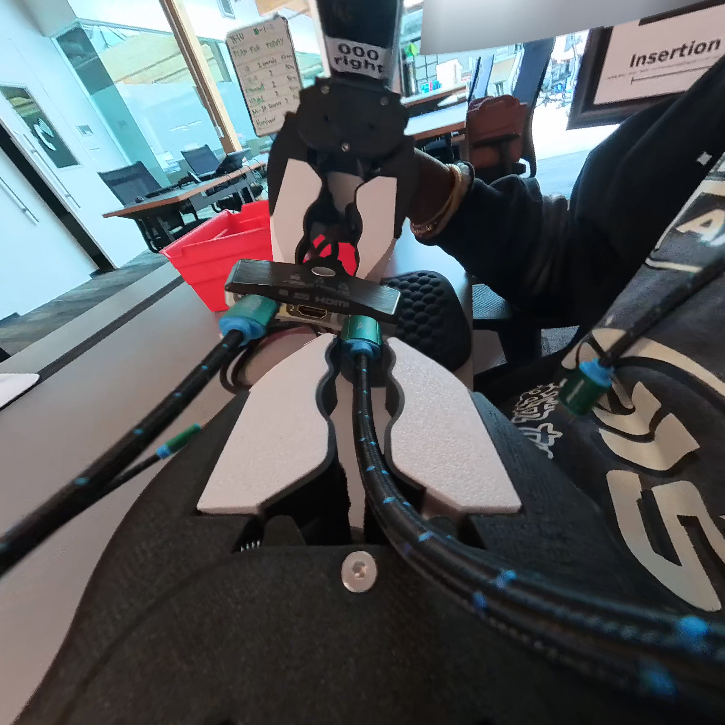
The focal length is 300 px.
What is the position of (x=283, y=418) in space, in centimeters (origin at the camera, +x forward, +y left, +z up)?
(8.4, 2.2, -1.6)

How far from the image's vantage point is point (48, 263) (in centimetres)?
371.6

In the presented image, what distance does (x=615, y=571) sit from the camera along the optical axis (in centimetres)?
5.3

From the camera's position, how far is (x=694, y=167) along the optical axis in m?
0.192

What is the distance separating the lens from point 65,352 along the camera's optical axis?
19.09 inches

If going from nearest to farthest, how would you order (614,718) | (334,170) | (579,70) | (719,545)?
(614,718)
(719,545)
(334,170)
(579,70)

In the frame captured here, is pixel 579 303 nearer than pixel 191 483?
No

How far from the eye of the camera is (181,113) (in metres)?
4.727

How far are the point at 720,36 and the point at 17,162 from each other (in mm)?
5686

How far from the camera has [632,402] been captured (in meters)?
0.167

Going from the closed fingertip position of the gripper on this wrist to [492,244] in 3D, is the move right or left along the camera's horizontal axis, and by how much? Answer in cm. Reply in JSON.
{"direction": "right", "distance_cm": 13.0}

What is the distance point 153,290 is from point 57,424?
1.267ft

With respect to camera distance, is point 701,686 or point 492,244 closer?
point 701,686

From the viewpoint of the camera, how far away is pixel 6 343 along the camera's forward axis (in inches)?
113.02

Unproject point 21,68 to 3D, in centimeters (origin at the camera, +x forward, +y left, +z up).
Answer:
(350.8, 393.0, 338.6)

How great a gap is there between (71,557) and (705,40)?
0.741 meters

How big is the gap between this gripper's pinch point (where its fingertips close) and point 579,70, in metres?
0.516

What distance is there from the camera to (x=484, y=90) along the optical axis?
2.410 m

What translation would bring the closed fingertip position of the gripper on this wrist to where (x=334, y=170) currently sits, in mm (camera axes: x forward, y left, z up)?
(73, 19, 128)

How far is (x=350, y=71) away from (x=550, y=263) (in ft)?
0.797

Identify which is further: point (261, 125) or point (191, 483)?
point (261, 125)

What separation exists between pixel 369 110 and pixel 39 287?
5226 mm

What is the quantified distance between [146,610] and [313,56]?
6.932 m

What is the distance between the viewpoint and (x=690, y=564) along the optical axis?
116 millimetres

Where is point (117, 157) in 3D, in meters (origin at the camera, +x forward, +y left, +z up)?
(4.505, 3.632, 3.039)

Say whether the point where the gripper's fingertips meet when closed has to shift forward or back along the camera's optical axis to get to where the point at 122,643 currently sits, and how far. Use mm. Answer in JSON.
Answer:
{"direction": "back", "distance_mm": 101}

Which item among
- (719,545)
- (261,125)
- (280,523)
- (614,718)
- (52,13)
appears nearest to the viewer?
(614,718)
